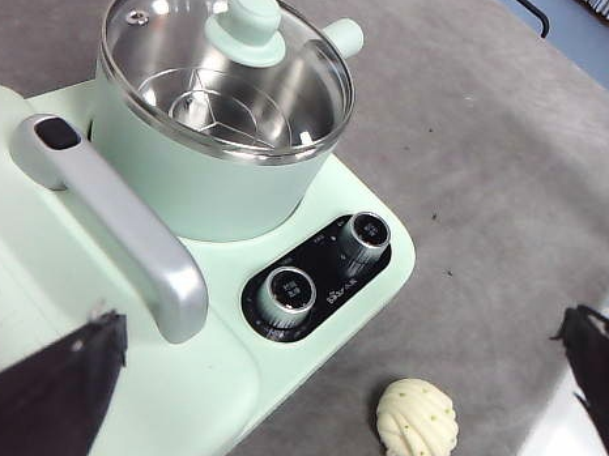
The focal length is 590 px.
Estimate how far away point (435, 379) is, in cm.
45.5
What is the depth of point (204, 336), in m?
0.303
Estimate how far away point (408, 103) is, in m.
0.675
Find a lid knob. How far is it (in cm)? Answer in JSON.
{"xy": [242, 33], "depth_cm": 34.1}
